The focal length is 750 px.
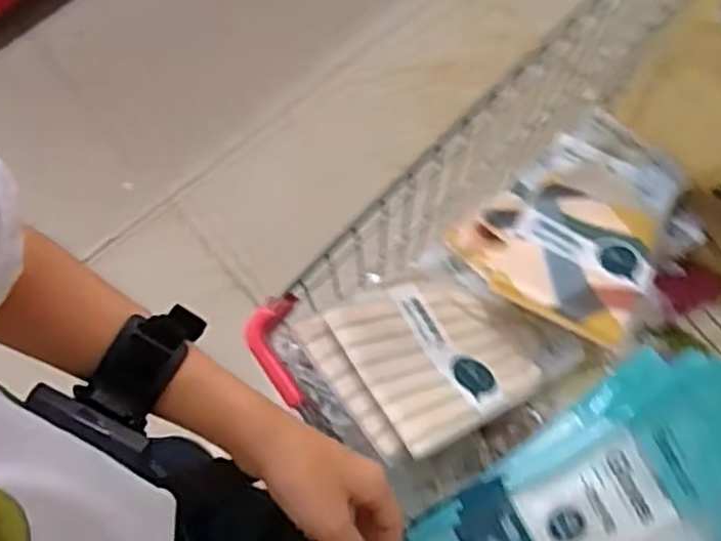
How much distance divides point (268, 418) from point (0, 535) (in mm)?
174

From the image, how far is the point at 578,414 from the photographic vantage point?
0.644 metres

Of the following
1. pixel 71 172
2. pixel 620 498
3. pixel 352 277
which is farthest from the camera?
pixel 71 172

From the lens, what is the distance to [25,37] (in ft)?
4.797

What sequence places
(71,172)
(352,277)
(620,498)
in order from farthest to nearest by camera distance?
1. (71,172)
2. (352,277)
3. (620,498)

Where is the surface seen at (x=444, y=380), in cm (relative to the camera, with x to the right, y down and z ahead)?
(7.5, 9.8, 67.2)

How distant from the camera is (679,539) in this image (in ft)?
1.798

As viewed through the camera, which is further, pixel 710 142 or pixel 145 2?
pixel 145 2

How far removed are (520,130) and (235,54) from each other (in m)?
0.899

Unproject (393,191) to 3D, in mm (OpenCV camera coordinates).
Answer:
(28, -67, 639)

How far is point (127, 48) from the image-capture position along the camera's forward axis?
1.499 m

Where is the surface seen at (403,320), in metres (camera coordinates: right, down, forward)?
(0.039, 0.046, 0.699)

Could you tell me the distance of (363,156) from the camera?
1.533 meters

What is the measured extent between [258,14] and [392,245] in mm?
933

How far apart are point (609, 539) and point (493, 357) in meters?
0.234

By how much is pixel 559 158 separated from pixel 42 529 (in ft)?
2.478

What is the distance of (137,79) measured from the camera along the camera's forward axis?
1510mm

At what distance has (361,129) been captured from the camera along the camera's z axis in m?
1.539

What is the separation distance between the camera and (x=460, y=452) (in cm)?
75.4

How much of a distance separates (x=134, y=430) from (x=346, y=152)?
1.181 metres

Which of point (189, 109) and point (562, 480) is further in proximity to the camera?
point (189, 109)

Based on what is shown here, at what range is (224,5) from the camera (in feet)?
5.007

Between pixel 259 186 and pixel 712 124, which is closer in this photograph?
pixel 712 124
